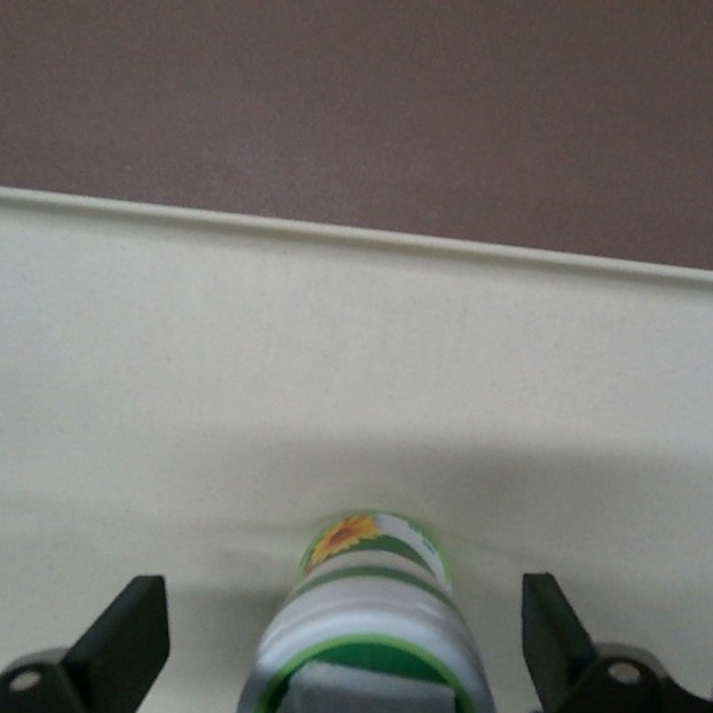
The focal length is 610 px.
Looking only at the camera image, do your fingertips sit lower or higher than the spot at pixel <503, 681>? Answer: higher
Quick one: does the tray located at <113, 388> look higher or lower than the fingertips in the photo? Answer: higher
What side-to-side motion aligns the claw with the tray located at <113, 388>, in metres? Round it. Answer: left: 0.08 m
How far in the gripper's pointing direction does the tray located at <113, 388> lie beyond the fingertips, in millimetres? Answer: 53 mm
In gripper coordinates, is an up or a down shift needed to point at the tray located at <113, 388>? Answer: up
